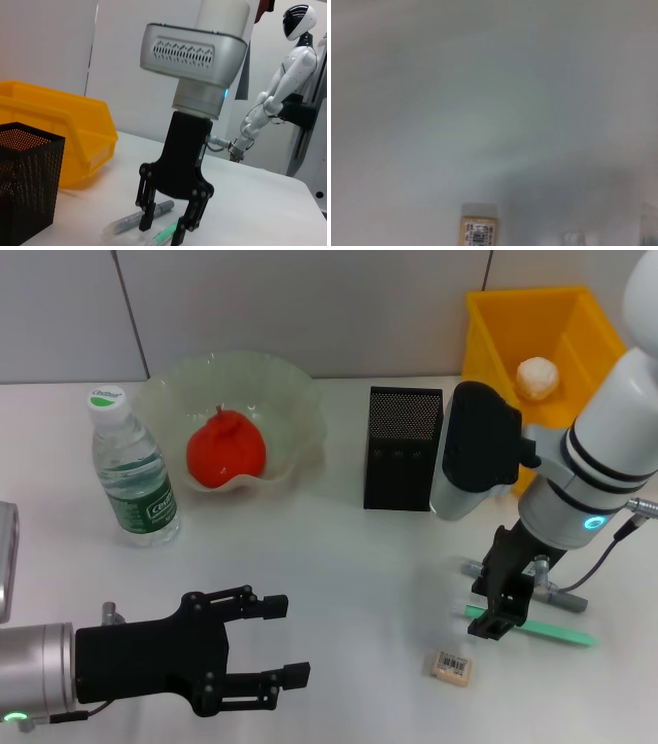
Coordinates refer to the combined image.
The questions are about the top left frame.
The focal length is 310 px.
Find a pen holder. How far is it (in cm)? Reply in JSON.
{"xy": [25, 179], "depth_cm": 30.9}
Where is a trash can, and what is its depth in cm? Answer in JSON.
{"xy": [61, 120], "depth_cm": 43.2}
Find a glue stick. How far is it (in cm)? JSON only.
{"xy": [129, 222], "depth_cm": 39.6}
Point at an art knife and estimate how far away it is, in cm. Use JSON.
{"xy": [164, 236], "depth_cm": 37.9}
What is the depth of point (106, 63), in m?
0.84
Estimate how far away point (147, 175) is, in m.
0.34
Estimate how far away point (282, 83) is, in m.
1.78
